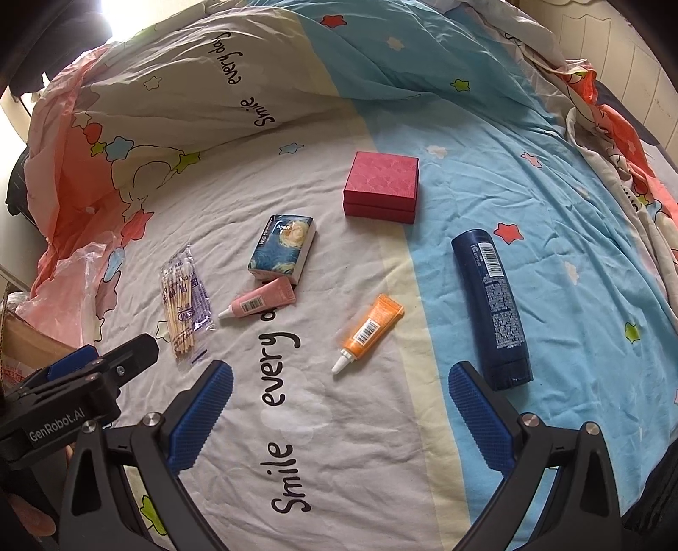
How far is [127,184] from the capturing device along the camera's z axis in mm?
370

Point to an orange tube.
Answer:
[369, 331]

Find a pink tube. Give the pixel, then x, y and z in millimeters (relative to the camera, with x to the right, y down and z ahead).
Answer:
[259,303], at (-70, 12, 218)

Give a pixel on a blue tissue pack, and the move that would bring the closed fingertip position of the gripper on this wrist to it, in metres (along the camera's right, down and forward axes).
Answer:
(284, 248), offset (-0.049, -0.073, 0.094)

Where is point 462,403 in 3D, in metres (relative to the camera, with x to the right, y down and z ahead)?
(0.056, 0.051, 0.100)

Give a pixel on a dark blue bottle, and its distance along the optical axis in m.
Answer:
[490,305], 0.172 m

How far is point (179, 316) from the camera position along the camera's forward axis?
0.232 metres

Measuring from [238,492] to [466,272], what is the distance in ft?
0.884

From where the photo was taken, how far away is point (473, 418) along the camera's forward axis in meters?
0.088

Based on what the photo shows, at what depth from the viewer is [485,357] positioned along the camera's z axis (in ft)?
0.555

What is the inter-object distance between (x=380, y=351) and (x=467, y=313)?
0.259ft

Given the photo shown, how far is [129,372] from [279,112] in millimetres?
386

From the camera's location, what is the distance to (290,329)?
8.43 inches

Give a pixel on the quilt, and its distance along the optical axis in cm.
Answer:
(212, 85), 26.0 cm

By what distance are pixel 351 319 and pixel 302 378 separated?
0.204 ft

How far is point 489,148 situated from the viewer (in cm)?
27.9

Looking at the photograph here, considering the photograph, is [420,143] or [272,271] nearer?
[272,271]

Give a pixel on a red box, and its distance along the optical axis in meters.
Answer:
(382, 187), 0.225 meters

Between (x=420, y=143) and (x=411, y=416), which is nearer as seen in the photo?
(x=411, y=416)

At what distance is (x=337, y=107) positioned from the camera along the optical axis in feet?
1.102

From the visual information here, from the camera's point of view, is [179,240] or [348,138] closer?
[179,240]

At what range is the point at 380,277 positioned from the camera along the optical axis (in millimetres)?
223

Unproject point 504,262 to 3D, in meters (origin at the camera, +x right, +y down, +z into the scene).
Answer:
(0.157, -0.027, 0.213)
